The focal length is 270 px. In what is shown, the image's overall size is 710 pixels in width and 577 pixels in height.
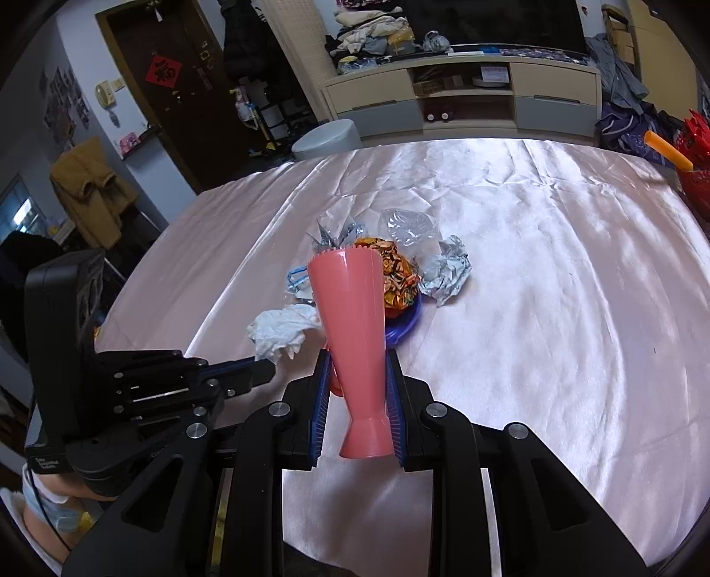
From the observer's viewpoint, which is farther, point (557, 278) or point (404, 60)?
point (404, 60)

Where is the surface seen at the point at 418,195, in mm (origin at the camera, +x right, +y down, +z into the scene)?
(76, -113, 301)

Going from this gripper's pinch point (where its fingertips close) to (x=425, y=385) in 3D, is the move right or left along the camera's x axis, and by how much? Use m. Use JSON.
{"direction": "right", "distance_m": 0.025}

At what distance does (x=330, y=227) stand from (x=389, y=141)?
1331 mm

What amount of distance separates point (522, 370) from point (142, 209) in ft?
6.296

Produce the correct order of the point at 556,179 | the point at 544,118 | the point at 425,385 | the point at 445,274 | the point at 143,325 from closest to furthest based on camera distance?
the point at 425,385
the point at 445,274
the point at 556,179
the point at 143,325
the point at 544,118

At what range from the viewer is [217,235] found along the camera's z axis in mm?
421

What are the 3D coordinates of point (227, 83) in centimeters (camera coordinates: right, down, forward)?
(-102.4, -169.2, 155.5)

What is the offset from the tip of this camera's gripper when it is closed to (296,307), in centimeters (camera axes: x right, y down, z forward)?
(-4.2, -2.6, 6.1)

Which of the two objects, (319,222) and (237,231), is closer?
(319,222)

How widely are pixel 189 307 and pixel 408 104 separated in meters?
1.390

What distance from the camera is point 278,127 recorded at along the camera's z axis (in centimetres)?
186.1

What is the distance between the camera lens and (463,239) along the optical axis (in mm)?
236

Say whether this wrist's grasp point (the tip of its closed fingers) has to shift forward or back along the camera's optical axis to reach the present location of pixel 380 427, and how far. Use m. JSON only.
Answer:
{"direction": "back", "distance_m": 0.026}

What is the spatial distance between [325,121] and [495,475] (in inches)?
65.50

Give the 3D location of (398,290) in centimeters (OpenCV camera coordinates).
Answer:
(2.9, -0.2, 17.9)

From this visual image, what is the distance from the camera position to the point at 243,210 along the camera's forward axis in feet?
1.455

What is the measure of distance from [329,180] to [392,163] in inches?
3.90

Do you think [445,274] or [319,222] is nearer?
[445,274]

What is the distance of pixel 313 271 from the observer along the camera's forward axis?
12.0cm

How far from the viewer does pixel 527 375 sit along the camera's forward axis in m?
0.144

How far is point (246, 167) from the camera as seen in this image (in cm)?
203.8

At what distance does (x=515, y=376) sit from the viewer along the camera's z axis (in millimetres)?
147

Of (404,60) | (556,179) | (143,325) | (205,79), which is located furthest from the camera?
(205,79)

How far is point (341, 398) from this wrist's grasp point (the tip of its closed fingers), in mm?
65

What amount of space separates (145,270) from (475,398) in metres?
0.640

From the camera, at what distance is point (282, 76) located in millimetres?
1415
